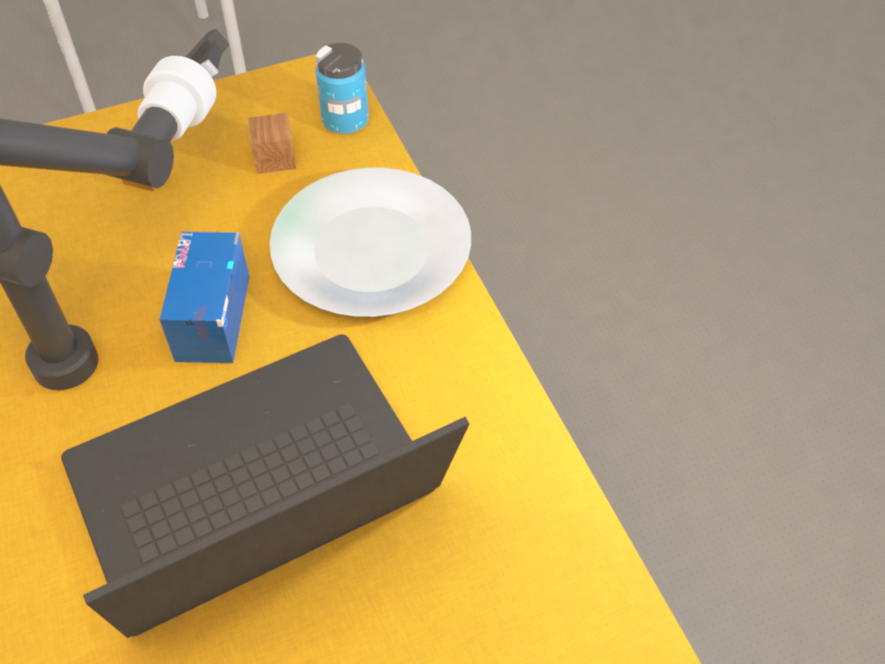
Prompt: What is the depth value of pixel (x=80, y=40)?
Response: 2.80 meters

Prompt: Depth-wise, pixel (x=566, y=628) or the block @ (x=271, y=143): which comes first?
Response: pixel (x=566, y=628)

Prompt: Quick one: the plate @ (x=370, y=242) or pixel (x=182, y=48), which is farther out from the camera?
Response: pixel (x=182, y=48)

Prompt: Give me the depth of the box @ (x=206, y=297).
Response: 1.15 meters

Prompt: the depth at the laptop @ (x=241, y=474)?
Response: 1.09 meters

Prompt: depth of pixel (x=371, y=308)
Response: 1.22 meters

